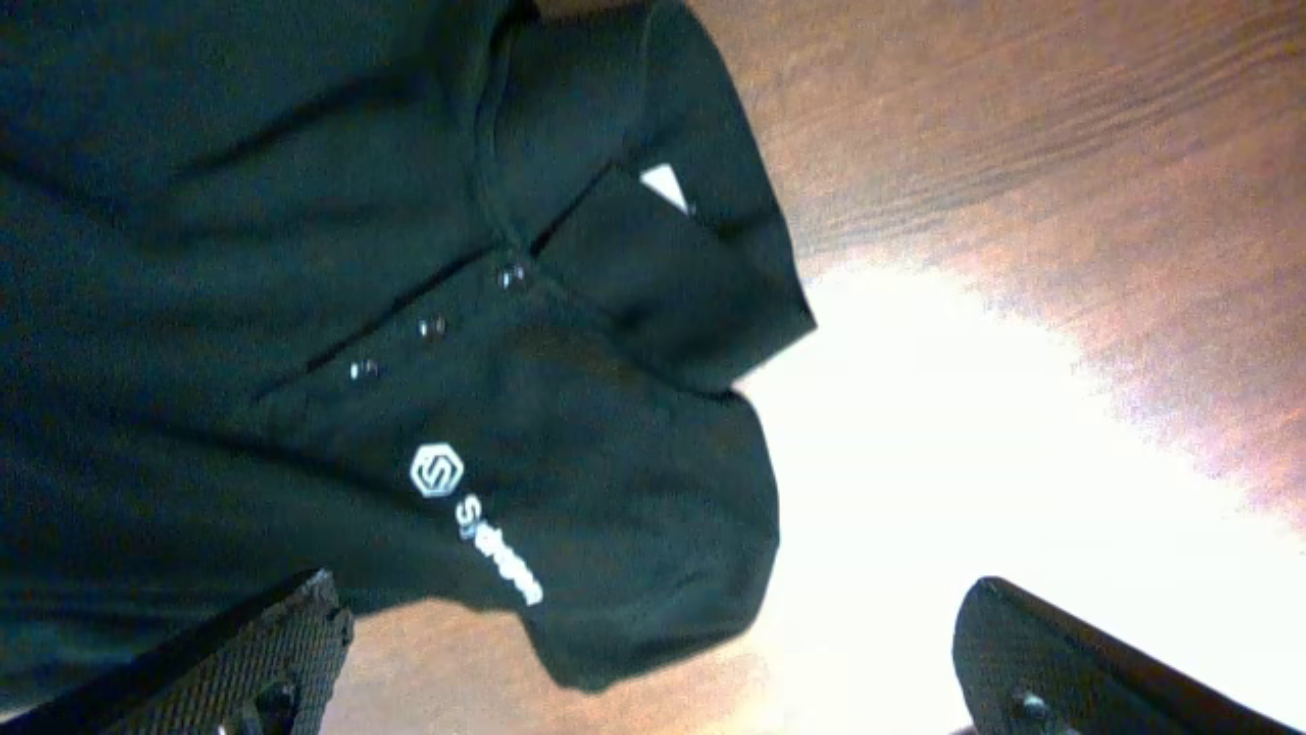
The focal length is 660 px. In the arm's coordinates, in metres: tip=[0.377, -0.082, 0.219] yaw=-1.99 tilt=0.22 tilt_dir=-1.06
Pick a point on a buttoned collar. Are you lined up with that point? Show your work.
Buttoned collar: pixel (654, 225)
Spot straight below the gripper: (585, 321)
Gap right in the picture ~ 0.032 m
Gap up in the picture ~ 0.044 m
Picture right, in the arm's axes = (cos(yaw), sin(yaw)) = (cos(-1.99), sin(-1.99)) = (-0.407, -0.913)
Picture up, in the arm's axes = (-sin(yaw), cos(yaw)) = (0.913, -0.407)
Move = gap right * picture right + gap up * picture up = 0.032 * (-0.407, -0.913) + 0.044 * (0.913, -0.407) = (0.027, -0.047) m
Goal = tip + move = (0.377, -0.082) + (0.027, -0.047) = (0.404, -0.129) m
Distance to move = sqrt(0.027**2 + (-0.047)**2) = 0.054 m
Lined up (within 0.02 m)? 0.054 >= 0.02, so no
